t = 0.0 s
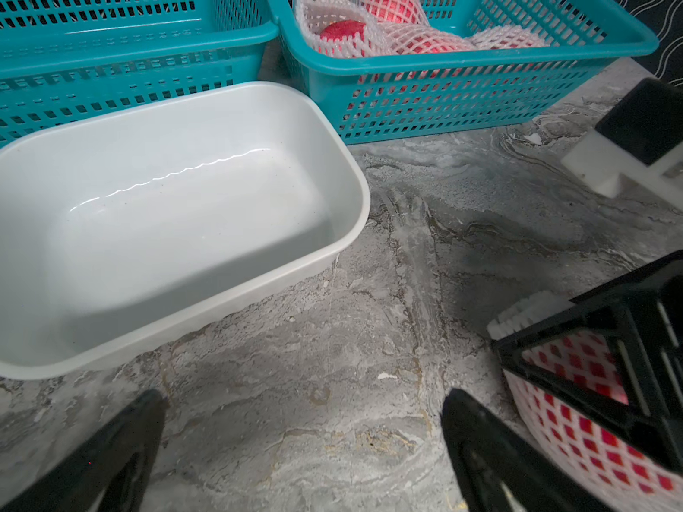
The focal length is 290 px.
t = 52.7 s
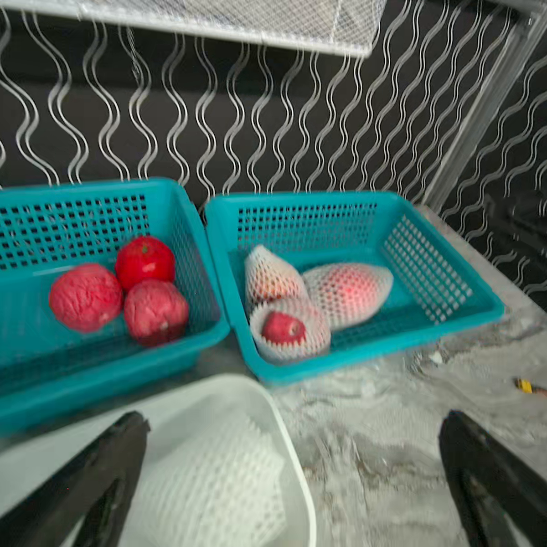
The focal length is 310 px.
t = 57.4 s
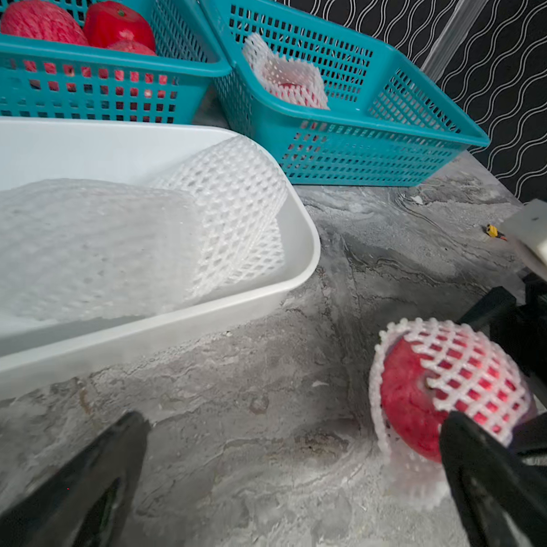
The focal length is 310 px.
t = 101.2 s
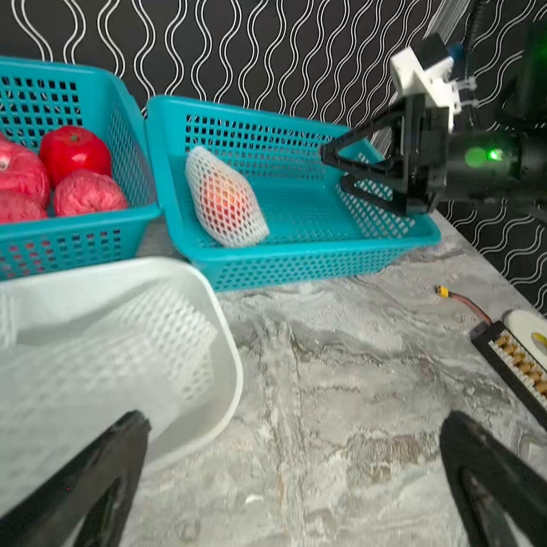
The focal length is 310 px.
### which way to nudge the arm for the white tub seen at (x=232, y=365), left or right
left

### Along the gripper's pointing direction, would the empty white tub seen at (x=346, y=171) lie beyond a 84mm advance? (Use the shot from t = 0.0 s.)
yes

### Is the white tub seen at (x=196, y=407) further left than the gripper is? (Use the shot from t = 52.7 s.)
yes

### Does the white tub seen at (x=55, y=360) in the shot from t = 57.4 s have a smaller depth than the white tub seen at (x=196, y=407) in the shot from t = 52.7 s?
yes

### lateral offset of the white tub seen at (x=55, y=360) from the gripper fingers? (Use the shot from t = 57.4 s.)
left: 108mm

